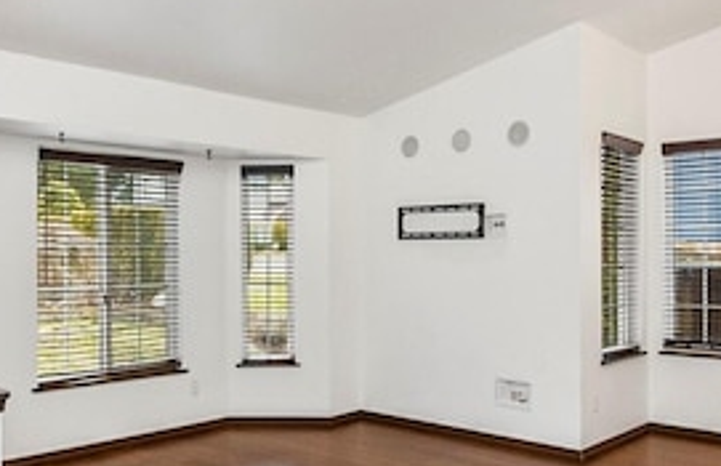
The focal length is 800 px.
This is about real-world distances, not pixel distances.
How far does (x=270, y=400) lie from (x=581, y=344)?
7.85ft

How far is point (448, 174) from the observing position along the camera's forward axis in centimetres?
618

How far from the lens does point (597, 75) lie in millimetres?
5775

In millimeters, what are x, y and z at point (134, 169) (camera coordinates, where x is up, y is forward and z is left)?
(460, 5594, 1647)

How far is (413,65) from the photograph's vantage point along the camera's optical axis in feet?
18.8

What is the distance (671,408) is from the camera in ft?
21.3

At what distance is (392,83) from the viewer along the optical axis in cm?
605

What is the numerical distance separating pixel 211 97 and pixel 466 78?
6.20 ft

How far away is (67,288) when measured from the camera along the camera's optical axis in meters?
5.18

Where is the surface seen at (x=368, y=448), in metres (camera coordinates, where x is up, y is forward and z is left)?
(-1.53, 5.66, -0.03)

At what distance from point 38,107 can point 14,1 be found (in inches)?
32.9

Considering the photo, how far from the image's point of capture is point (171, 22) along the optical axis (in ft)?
14.2

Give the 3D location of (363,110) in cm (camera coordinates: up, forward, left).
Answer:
(98, 657, 2)

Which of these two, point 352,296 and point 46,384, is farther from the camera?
point 352,296

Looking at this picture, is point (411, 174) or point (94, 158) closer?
point (94, 158)

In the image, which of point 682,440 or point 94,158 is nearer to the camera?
point 94,158

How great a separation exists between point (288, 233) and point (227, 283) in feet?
2.10

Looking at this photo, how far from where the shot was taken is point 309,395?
6.35 meters

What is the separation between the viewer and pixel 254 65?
17.0 feet

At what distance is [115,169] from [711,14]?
426 centimetres

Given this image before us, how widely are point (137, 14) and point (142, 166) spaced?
1.70m
